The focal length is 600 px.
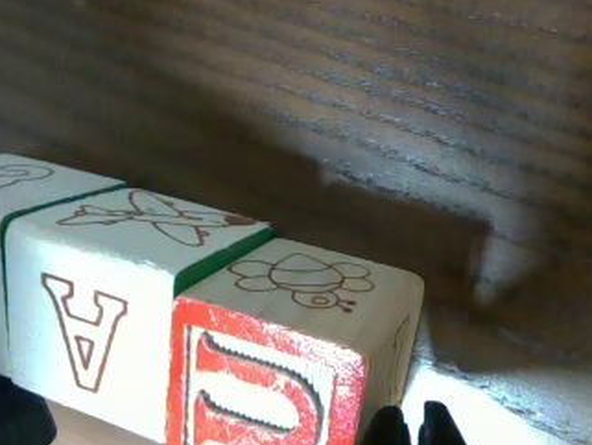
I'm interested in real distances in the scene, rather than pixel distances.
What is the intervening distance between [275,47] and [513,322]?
61 mm

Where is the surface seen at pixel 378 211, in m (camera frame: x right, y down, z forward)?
(0.014, -0.002, 0.102)

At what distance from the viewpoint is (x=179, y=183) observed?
4.68 inches

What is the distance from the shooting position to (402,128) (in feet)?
0.318

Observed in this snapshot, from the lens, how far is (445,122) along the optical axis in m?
0.093

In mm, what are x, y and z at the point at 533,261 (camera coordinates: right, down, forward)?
(39, 6, 92)

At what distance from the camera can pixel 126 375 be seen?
0.093 m

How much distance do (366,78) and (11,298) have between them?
0.211 ft

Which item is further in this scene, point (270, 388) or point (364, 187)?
point (364, 187)

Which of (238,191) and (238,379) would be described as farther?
(238,191)

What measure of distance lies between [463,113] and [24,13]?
0.086 metres

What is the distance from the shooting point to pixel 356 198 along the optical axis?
103 mm

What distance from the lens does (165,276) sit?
0.088 meters

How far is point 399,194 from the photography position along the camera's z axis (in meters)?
0.100

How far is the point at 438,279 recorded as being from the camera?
101 millimetres

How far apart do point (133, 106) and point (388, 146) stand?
0.050 m

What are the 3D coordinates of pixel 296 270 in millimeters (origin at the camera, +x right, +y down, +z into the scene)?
(0, 8, 98)

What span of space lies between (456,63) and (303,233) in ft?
0.132

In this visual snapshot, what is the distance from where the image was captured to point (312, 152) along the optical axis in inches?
4.14

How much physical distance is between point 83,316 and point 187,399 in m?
0.020
